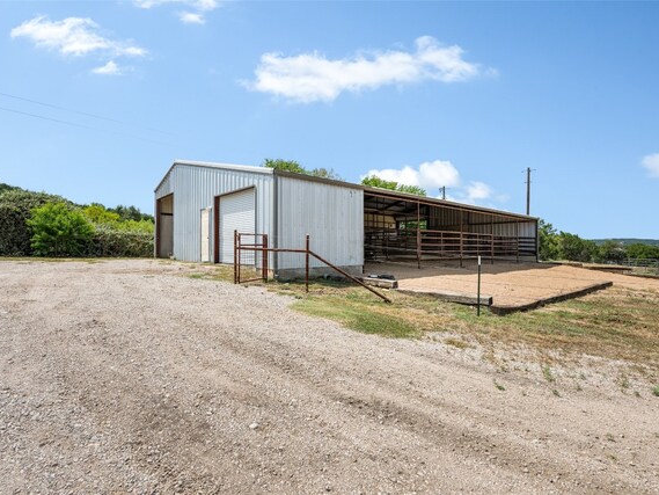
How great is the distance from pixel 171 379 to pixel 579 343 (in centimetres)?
587

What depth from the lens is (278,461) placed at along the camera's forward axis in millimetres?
2593

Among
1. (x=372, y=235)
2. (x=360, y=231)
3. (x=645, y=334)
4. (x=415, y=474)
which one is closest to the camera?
(x=415, y=474)

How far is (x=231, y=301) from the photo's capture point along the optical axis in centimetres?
758

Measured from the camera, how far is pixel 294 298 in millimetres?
8526

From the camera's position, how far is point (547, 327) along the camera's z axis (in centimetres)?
701

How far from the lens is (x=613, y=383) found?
4.36 metres

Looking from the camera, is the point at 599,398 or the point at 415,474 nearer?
the point at 415,474

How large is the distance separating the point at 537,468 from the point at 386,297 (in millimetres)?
6849

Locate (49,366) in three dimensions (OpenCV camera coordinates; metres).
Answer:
(-2.93, 1.25, 3.97)

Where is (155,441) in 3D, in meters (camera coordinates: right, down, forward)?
(-1.27, 1.41, 2.77)

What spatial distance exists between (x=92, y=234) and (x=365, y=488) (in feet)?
74.1

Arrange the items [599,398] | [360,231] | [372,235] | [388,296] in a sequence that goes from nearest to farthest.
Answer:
1. [599,398]
2. [388,296]
3. [360,231]
4. [372,235]

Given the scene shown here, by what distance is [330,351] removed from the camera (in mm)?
4793

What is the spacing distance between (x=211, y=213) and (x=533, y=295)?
12.1m

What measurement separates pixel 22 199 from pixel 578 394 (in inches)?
1002

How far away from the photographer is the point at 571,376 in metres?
4.50

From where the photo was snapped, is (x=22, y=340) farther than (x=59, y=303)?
No

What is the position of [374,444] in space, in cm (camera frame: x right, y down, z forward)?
(33, 146, 283)

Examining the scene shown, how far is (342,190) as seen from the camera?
14.0 m

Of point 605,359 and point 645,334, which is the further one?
point 645,334

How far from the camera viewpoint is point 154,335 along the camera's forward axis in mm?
5068

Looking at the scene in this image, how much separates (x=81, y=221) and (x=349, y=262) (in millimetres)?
15195
